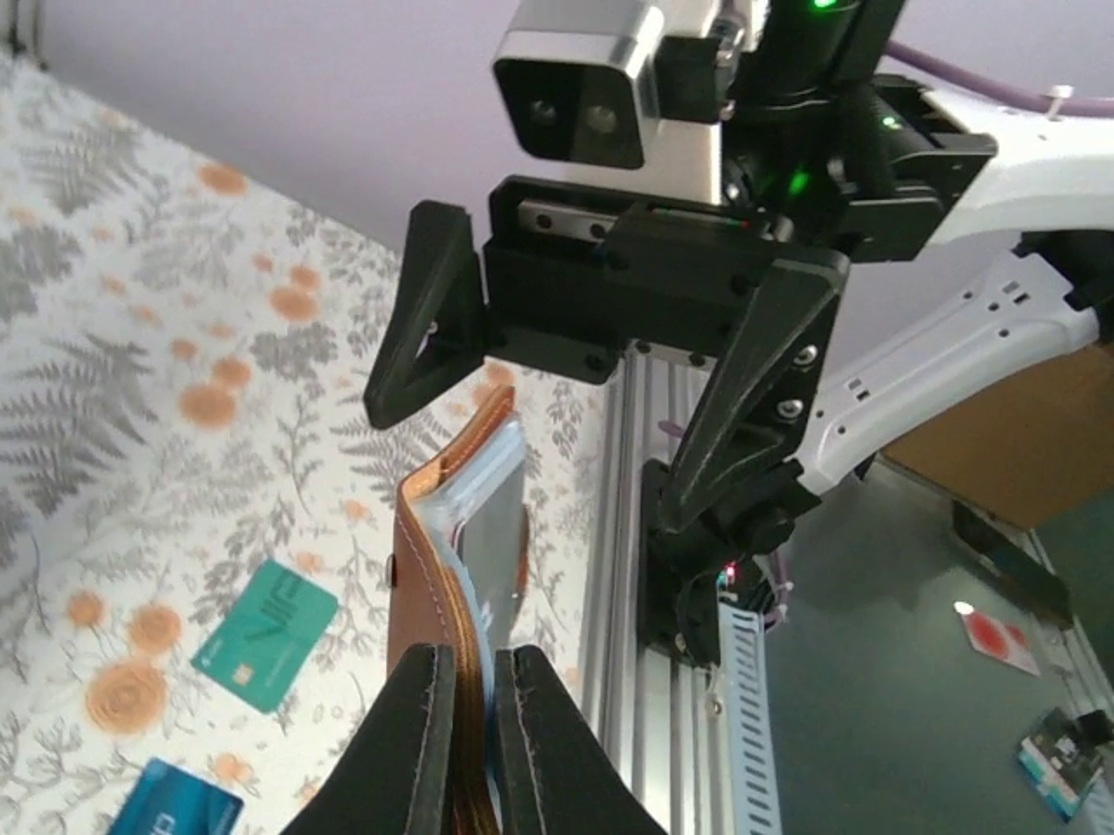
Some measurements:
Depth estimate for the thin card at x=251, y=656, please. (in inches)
17.3

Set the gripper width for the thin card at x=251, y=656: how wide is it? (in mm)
53

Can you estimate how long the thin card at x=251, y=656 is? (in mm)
81

